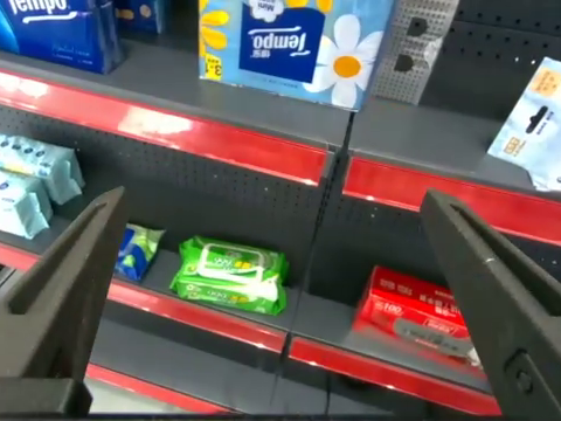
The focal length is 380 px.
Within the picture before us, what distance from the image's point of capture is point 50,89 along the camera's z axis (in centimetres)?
41.2

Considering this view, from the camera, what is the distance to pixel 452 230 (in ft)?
0.366

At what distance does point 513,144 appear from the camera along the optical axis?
0.408 m

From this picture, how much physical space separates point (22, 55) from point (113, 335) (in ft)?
2.387

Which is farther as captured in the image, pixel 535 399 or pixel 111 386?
pixel 111 386

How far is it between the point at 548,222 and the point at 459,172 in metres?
0.095

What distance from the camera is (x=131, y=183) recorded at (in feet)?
2.644

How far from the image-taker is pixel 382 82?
18.52 inches

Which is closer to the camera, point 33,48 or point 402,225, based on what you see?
point 33,48

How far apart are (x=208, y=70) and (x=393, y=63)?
0.212 m

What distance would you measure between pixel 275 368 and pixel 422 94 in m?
0.715

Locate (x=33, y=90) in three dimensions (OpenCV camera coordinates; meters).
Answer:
(-0.283, -0.137, 0.417)

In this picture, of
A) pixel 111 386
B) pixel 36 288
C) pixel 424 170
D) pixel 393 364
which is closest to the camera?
pixel 36 288

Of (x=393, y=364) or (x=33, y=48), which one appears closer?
(x=33, y=48)

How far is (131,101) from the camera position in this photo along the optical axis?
0.404 metres

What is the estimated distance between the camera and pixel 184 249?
683 millimetres

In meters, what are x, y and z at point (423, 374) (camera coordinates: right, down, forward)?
(0.236, 0.274, 0.656)

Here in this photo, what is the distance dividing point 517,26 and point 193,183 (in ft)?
1.811

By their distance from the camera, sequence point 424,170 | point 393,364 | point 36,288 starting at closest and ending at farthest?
point 36,288 → point 424,170 → point 393,364

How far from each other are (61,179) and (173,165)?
8.82 inches

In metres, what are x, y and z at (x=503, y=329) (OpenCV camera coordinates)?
(0.050, 0.027, 0.091)

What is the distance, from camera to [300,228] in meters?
0.752

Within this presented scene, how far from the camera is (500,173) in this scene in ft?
1.313
